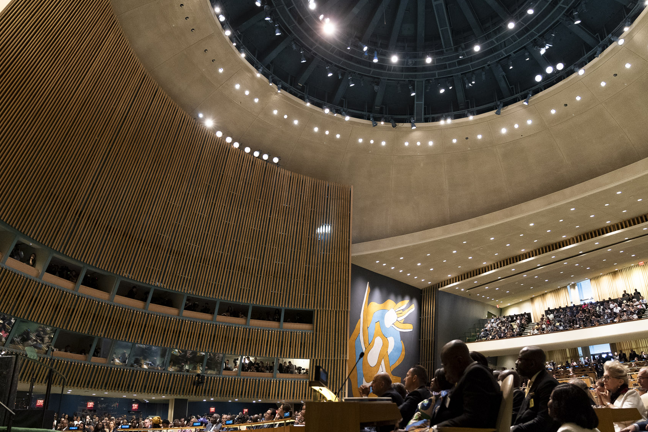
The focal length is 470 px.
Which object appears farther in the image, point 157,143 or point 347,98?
point 347,98

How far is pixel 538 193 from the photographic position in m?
16.7

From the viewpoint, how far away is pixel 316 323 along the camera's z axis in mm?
15338

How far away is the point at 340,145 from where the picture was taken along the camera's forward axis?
1702 centimetres

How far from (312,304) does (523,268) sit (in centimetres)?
1003

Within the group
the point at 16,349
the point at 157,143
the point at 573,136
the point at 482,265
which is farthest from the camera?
the point at 482,265

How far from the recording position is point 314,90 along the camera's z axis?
16164 millimetres

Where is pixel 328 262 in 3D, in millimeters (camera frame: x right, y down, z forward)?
(137, 1612, 16112)

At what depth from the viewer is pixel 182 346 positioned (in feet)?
42.5

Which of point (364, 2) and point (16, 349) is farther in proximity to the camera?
point (364, 2)

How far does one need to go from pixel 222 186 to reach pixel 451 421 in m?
13.0

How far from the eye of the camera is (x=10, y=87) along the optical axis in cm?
831

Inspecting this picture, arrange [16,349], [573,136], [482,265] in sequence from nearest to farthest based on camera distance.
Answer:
[16,349], [573,136], [482,265]

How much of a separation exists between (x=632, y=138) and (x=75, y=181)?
15.8 metres

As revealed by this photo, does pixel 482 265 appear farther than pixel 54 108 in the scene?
Yes

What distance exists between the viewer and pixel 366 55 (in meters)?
15.2

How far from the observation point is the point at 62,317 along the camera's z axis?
1044 centimetres

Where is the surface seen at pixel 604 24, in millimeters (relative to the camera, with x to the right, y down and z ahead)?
(8052, -5501, 13871)

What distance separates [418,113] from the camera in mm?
16207

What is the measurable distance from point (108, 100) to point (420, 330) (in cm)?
1531

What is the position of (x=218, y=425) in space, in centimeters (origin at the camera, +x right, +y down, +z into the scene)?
(-226, 451, 985)

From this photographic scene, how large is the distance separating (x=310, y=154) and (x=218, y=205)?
443 centimetres

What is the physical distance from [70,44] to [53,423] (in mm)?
7326
